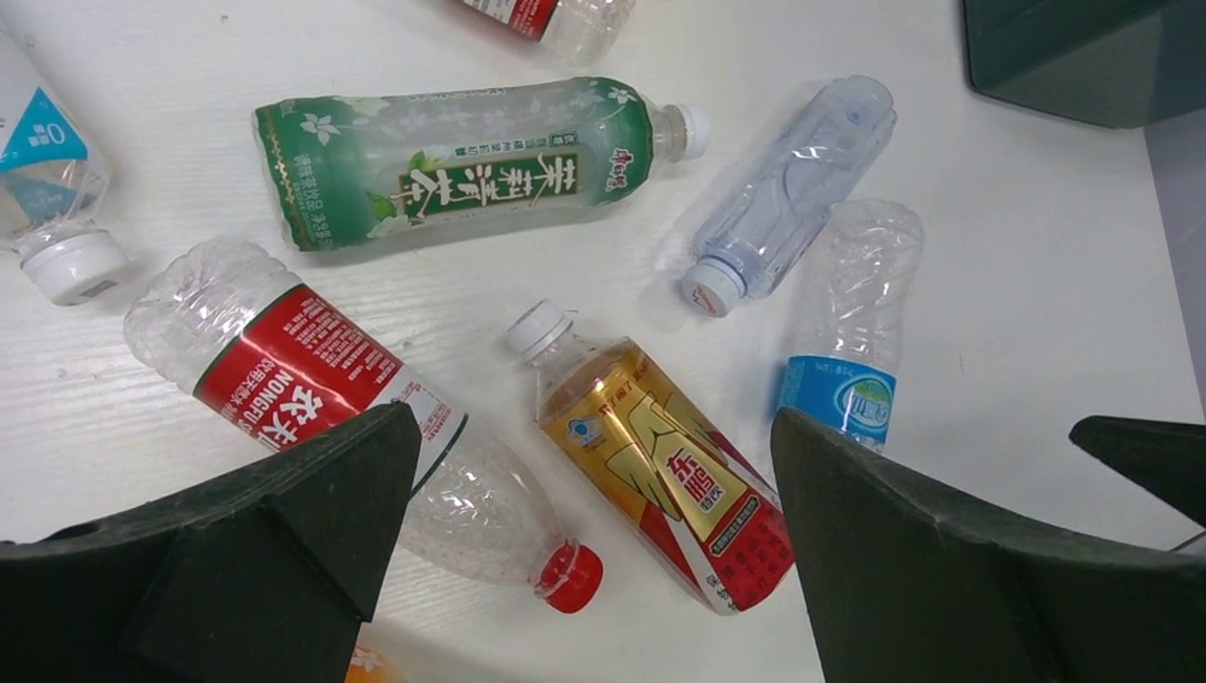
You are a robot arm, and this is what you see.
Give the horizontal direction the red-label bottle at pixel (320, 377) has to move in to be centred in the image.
Right

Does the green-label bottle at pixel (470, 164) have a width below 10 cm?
Yes

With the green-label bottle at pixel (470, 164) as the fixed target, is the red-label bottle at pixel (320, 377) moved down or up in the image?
Up

